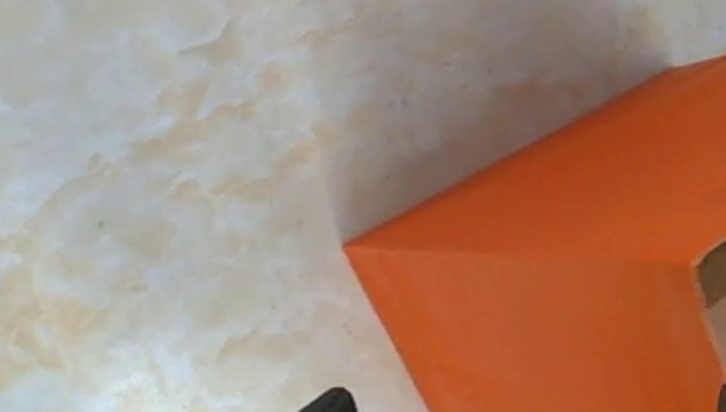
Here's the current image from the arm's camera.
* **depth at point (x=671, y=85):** 40.2 cm
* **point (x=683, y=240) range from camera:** 18.1 cm
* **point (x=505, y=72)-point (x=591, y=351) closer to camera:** Point (x=591, y=351)
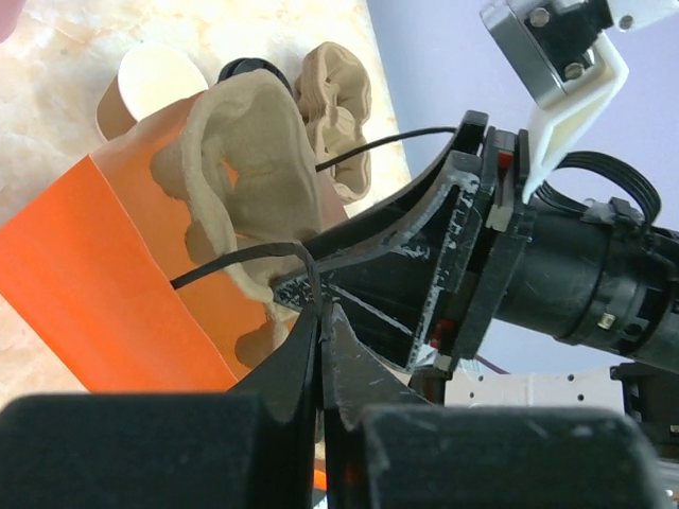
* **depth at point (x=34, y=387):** 37.0 cm
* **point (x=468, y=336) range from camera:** 19.5 cm
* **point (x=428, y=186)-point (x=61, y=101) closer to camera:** Point (x=428, y=186)
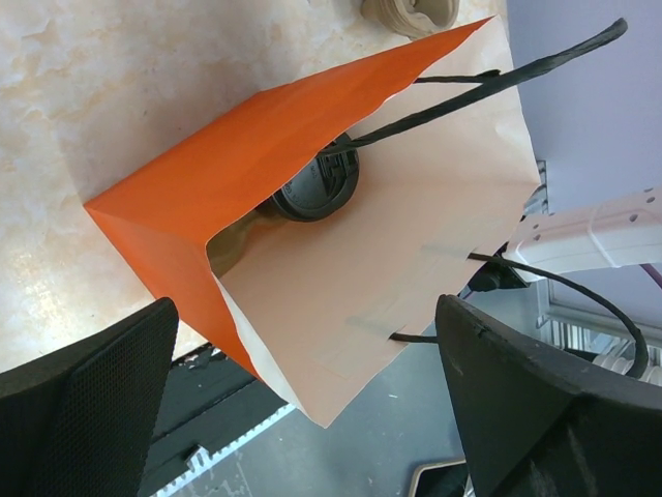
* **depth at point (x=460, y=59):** 26.4 cm
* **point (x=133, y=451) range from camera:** 10.9 cm
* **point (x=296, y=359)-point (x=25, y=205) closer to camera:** Point (x=296, y=359)
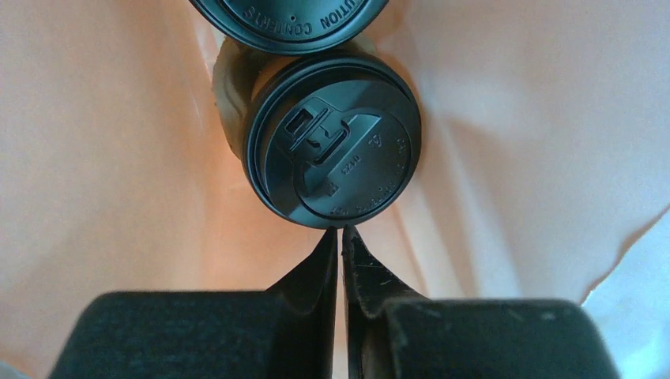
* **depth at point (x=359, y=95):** 12.9 cm
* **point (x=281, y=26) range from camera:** 11.6 cm
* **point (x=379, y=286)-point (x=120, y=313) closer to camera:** Point (x=120, y=313)
